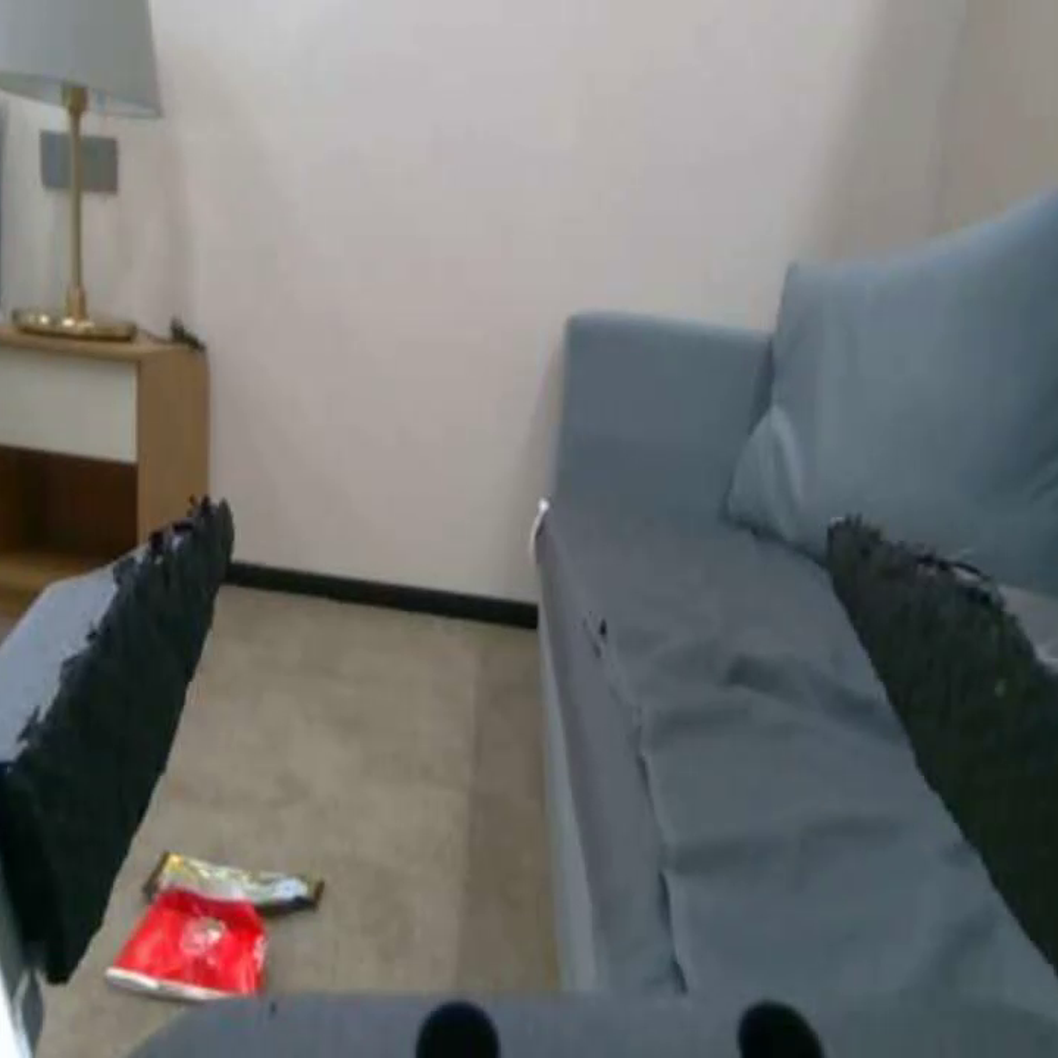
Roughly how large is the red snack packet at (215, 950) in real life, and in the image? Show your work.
Real size ≈ 15.1 cm
Edges: (132, 935), (264, 960)
Size in the image = √((264 - 132)² + (960 - 935)²) = 134 px
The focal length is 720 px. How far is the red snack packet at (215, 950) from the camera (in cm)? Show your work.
Depth = focal length × real size / size in the image = 720 × 15.1 / 134 = 81.1 cm
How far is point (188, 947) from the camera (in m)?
0.778
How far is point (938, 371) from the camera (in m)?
1.016
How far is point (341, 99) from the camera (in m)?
1.598
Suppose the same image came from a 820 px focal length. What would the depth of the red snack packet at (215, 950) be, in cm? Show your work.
Depth = focal length × real size / size in the image = 820 × 15.1 / 134 = 92.4 cm
